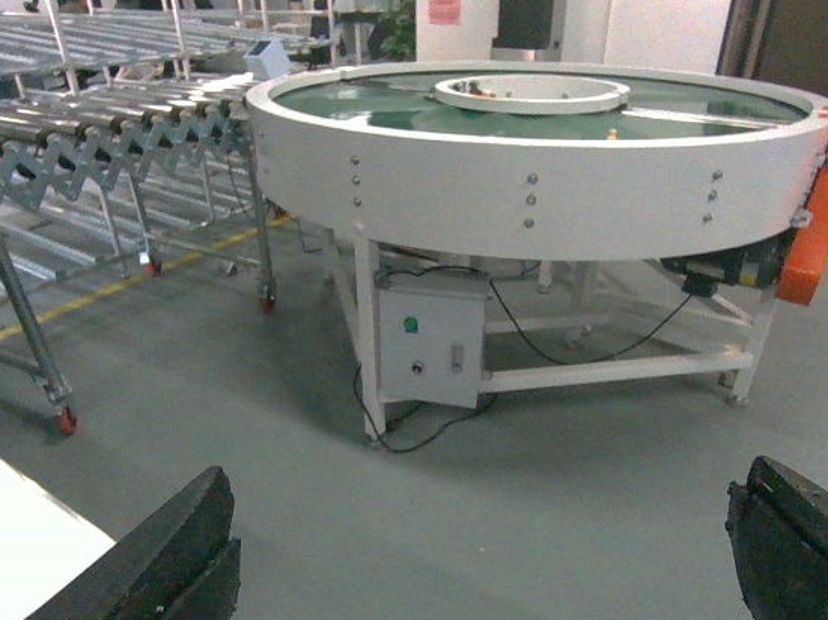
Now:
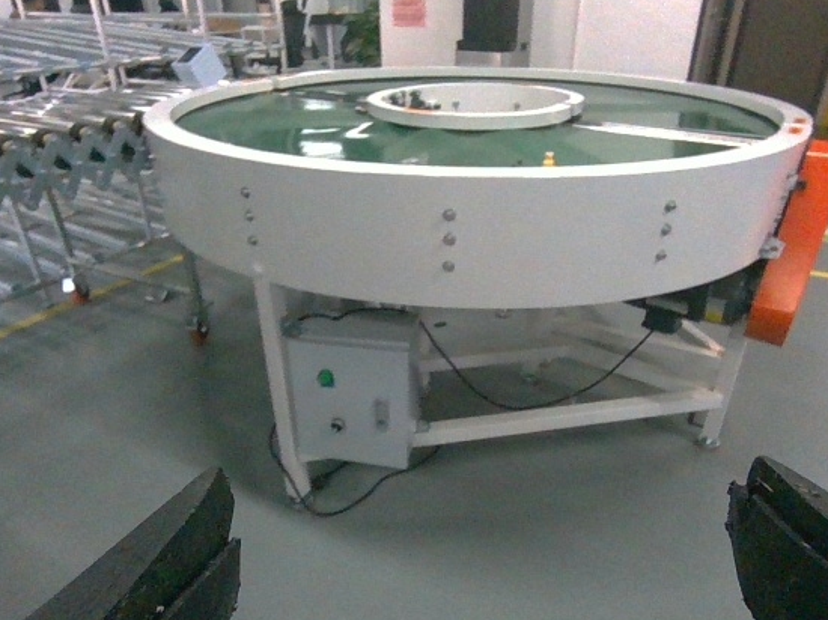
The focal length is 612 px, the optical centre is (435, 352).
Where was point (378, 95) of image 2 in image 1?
[444, 84]
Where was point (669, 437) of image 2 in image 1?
[701, 395]
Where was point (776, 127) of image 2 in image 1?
[805, 114]
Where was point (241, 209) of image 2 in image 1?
[349, 175]
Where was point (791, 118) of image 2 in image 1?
[819, 105]
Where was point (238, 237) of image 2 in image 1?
[344, 199]
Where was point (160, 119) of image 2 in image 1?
[264, 100]
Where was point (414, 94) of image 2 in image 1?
[473, 84]
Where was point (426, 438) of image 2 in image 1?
[490, 385]
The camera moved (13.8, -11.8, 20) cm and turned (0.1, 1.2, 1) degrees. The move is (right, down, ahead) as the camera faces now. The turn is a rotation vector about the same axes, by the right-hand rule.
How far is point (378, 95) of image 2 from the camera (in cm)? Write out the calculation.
Same point in image 1: (444, 84)
Lens distortion: small
Without the rotation = (444, 84) rotated by (-0.1, -1.2, -1) degrees = (427, 85)
Shift in x = 427 − 378 = 49 px
Pixels from centre = 427 − 435 = -8 px
Depth = (focal length × move right − pixels from centre × move ahead) ÷ shift = (612 × 13.8 − (-8) × 20) ÷ 49 = (8445.6 − (-160)) ÷ 49 = 8605.6 ÷ 49 = 175.6 cm
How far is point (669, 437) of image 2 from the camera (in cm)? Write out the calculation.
Same point in image 1: (701, 395)
Lens distortion: small
Without the rotation = (701, 395) rotated by (-0.1, -1.2, -1) degrees = (687, 391)
Shift in y = 391 − 437 = -46 px
Pixels from centre = 391 − 352 = 39 px
Depth = (focal length × move down − pixels from centre × move ahead) ÷ shift = (612 × (-11.8) − 39 × 20) ÷ (-46) = (-7221.6 − 780) ÷ (-46) = -8001.6 ÷ (-46) = 173.9 cm
